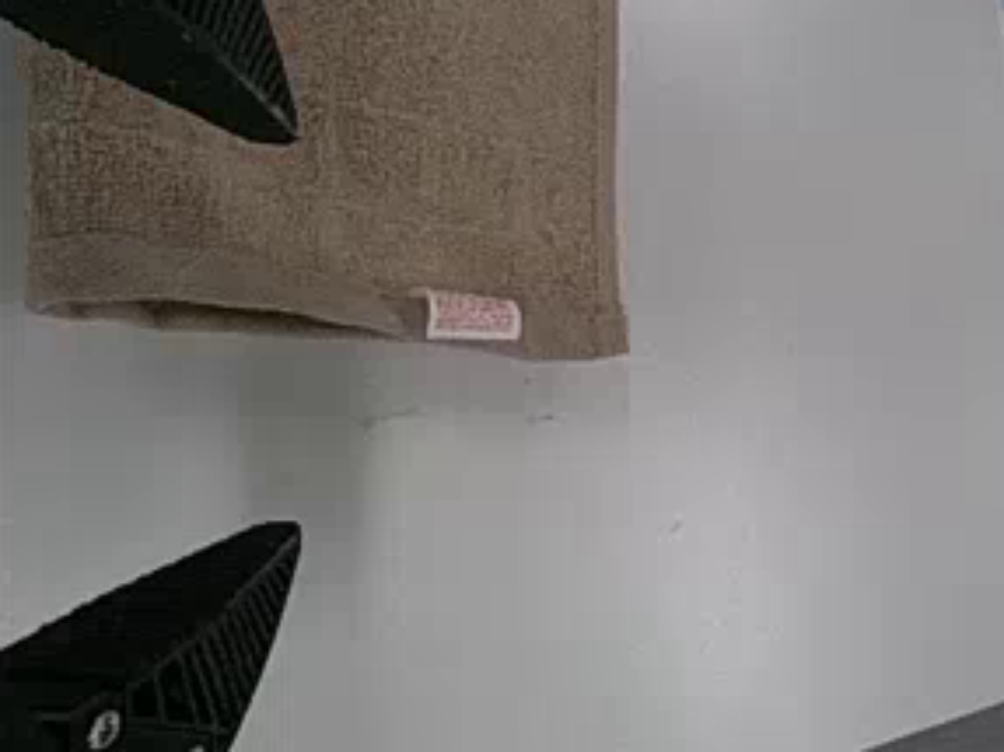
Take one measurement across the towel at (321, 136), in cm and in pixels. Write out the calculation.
Real size ~ 16.8 cm
Endpoints: (29, 136), (613, 136)
Size in pixels = 613 - 29 = 584 px
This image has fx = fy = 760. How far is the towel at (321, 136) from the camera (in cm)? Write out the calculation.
Depth = focal length * real size / size in pixels = 760 * 16.8 / 584 = 21.9 cm
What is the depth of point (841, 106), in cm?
32.7
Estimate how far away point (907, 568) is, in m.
0.318
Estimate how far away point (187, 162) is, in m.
0.194
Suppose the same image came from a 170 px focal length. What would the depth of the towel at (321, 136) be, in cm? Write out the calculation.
Depth = focal length * real size / size in pixels = 170 * 16.8 / 584 = 4.9 cm
